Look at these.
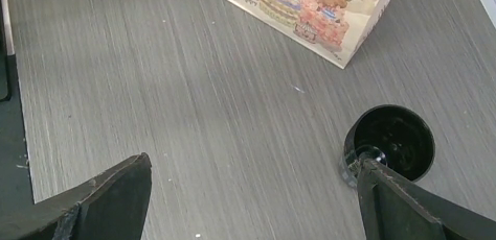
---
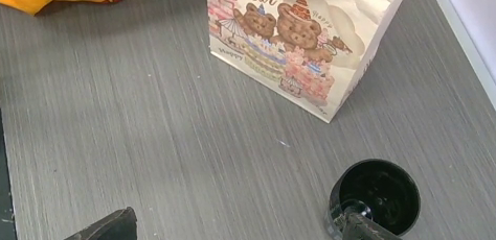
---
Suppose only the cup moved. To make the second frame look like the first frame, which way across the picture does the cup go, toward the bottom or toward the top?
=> toward the top
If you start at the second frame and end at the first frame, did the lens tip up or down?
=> down
